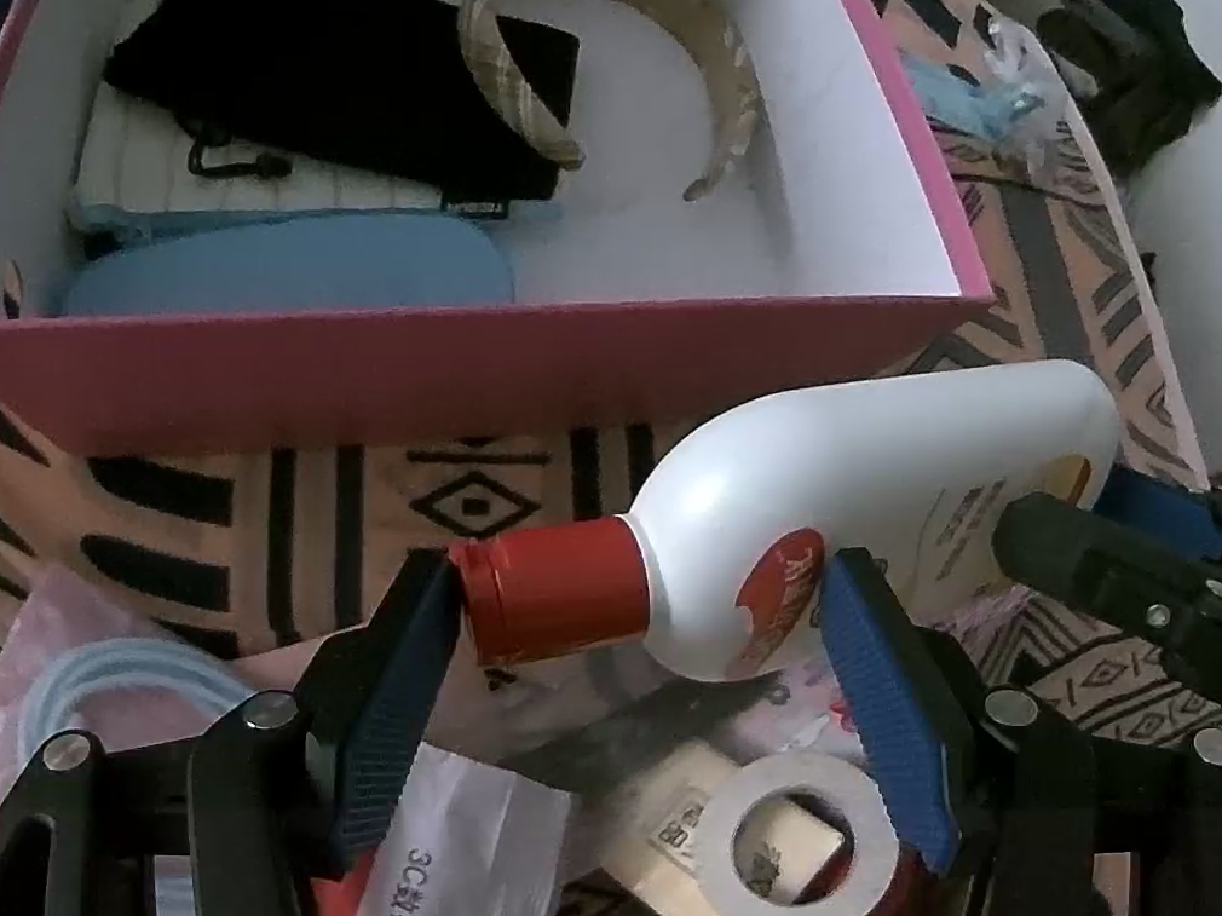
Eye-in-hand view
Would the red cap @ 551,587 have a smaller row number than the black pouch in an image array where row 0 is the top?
no

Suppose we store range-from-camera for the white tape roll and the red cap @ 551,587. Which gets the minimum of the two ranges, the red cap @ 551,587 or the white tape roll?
the red cap

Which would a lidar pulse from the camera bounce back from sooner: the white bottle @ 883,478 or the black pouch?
the white bottle

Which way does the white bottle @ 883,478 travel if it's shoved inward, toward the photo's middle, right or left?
left

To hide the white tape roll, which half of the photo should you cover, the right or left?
right

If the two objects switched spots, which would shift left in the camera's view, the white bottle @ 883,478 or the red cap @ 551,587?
the white bottle

